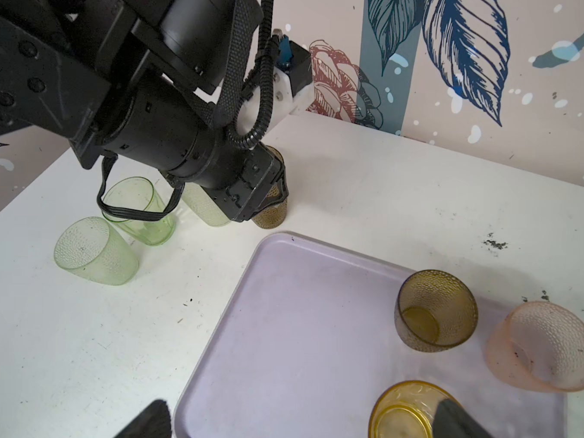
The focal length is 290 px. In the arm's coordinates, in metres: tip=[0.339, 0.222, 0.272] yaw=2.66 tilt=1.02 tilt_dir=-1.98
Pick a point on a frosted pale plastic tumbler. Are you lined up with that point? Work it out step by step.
Frosted pale plastic tumbler: pixel (541, 349)
Where the gripper would land if lowered straight down: (329, 428)
Gap right in the picture: about 0.227 m
Gap up in the picture: about 0.064 m
Picture right, in the arm's axes = (cos(yaw), sin(yaw)) = (cos(2.66), sin(2.66)) = (-0.886, 0.463)
Picture up, in the arm's axes = (-sin(yaw), cos(yaw)) = (-0.463, -0.886)
Move = gap right * picture right + gap up * picture up = 0.227 * (-0.886, 0.463) + 0.064 * (-0.463, -0.886) = (-0.231, 0.048) m
New position = tip + move = (0.339, 0.222) + (-0.231, 0.048) = (0.108, 0.270) m
Distance to move = sqrt((-0.231)^2 + 0.048^2) = 0.236 m
Lined up (within 0.02 m)? 0.236 >= 0.02, so no
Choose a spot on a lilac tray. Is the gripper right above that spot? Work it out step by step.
Lilac tray: pixel (302, 358)
Where the gripper would land if lowered straight down: (329, 428)
Gap right in the picture: about -0.028 m
Gap up in the picture: about 0.069 m
Picture right, in the arm's axes = (cos(yaw), sin(yaw)) = (cos(2.66), sin(2.66)) = (-0.886, 0.463)
Picture up, in the arm's axes = (-sin(yaw), cos(yaw)) = (-0.463, -0.886)
Move = gap right * picture right + gap up * picture up = -0.028 * (-0.886, 0.463) + 0.069 * (-0.463, -0.886) = (-0.007, -0.074) m
New position = tip + move = (0.339, 0.222) + (-0.007, -0.074) = (0.332, 0.148) m
Distance to move = sqrt((-0.007)^2 + (-0.074)^2) = 0.074 m
Lined up (within 0.02 m)? 0.074 >= 0.02, so no
